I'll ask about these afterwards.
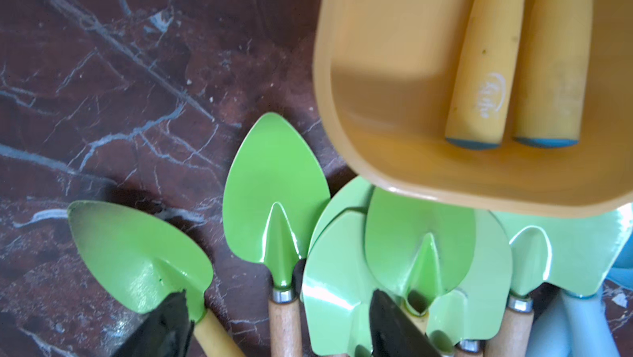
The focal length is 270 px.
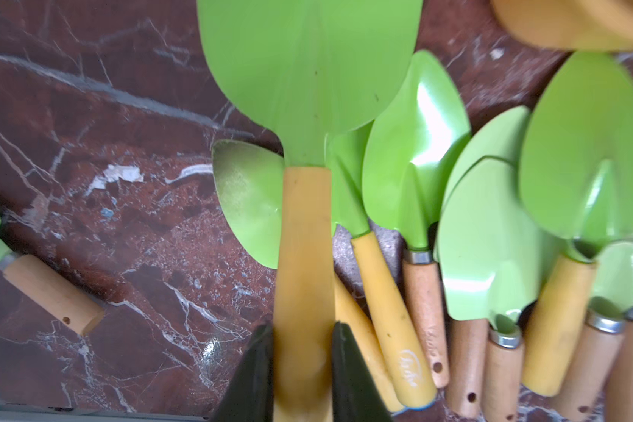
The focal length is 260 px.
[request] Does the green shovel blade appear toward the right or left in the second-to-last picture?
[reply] left
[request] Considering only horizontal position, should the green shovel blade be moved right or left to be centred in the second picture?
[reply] left
